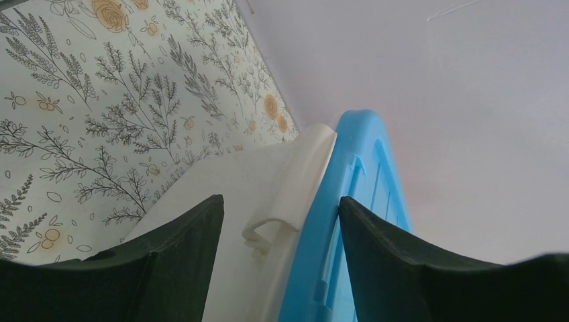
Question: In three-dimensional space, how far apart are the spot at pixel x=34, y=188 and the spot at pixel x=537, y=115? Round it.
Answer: Around 57cm.

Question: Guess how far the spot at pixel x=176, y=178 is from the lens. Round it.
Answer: Around 30cm.

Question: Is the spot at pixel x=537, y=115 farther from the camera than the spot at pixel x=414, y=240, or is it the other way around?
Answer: The spot at pixel x=537, y=115.

